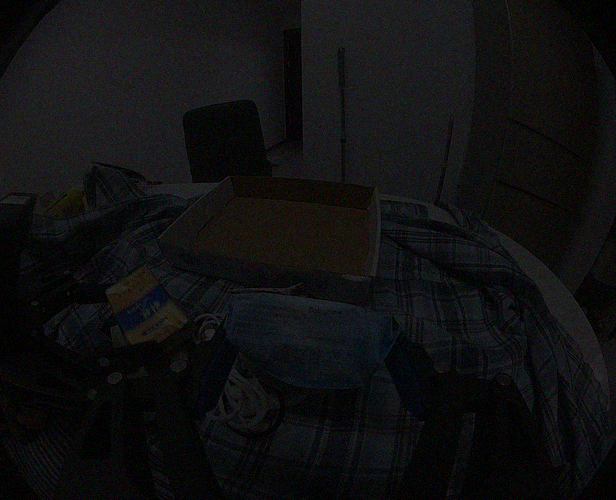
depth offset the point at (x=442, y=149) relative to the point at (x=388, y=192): -26.7cm
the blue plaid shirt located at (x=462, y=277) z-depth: 24.4cm
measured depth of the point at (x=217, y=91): 202.6cm
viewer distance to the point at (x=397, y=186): 130.6cm
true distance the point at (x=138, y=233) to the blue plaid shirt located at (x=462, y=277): 43.8cm
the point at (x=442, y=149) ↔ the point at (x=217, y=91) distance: 229.5cm
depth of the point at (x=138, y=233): 27.8cm
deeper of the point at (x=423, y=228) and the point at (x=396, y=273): The point at (x=423, y=228)
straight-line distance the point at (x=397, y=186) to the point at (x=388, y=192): 6.5cm
